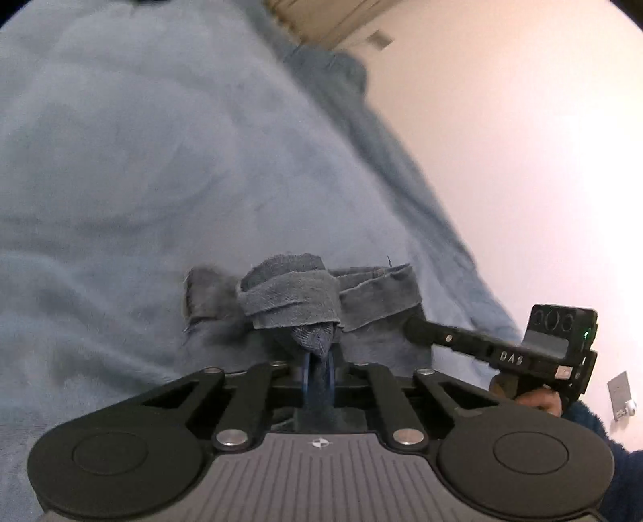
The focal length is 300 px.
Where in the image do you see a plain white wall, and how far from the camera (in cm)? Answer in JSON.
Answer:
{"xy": [522, 160], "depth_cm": 94.0}

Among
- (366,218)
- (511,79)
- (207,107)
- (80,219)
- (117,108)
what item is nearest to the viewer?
(80,219)

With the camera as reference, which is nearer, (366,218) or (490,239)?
(366,218)

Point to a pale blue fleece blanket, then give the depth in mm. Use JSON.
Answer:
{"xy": [161, 169], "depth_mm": 259}

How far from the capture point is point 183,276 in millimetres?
224

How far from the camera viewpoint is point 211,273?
23.6 centimetres

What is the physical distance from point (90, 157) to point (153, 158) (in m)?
0.071

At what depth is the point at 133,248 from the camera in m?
0.206

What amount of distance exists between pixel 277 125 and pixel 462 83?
1.177 meters

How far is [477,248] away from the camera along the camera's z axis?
3.465ft

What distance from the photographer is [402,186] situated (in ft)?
3.297

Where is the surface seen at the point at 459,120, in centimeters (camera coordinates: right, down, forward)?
(59.8, -69.6, 109.7)

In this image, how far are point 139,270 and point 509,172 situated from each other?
1.241 meters

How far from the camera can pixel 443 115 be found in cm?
114.6

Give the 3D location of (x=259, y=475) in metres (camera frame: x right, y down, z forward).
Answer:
(-0.014, 0.041, 0.052)

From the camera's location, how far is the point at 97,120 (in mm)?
221

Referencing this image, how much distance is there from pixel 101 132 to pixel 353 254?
0.351m

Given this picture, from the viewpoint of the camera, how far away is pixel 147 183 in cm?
24.1

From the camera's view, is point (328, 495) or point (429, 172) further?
point (429, 172)
